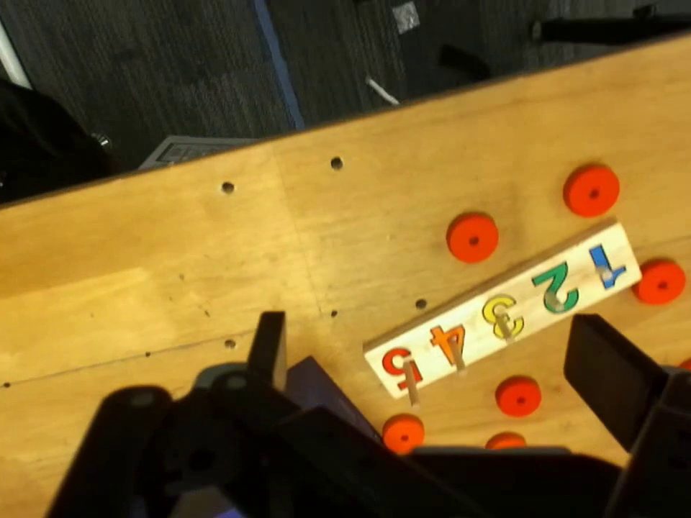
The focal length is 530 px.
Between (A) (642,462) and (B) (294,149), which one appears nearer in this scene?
(A) (642,462)

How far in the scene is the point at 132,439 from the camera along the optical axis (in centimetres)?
9.4

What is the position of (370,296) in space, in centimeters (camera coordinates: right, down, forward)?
(2.0, 2.9, 41.9)

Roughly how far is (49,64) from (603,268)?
126.9 centimetres

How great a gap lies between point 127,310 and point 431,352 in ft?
0.807

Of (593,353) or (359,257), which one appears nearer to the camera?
(593,353)

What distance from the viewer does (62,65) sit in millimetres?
1203

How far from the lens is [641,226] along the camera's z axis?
401mm

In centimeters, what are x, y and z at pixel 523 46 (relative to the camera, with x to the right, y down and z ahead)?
(40.6, -48.6, 122.1)

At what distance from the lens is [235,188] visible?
14.95 inches

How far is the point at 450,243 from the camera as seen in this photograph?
39.4cm

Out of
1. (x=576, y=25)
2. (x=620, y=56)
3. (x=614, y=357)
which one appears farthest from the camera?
(x=576, y=25)

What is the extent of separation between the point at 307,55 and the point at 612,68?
0.962m

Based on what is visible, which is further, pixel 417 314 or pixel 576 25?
pixel 576 25

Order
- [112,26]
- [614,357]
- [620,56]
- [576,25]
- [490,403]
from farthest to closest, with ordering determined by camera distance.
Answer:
[112,26] > [576,25] > [490,403] > [620,56] > [614,357]

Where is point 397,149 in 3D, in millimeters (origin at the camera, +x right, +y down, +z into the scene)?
(37, -77, 373)

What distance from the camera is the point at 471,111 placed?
1.193 feet

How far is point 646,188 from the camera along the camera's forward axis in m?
0.389

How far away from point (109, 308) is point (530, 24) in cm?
114.0

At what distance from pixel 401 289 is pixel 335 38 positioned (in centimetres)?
94.6

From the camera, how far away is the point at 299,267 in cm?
40.7

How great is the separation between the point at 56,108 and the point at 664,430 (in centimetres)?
135.1

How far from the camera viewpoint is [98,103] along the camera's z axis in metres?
1.239
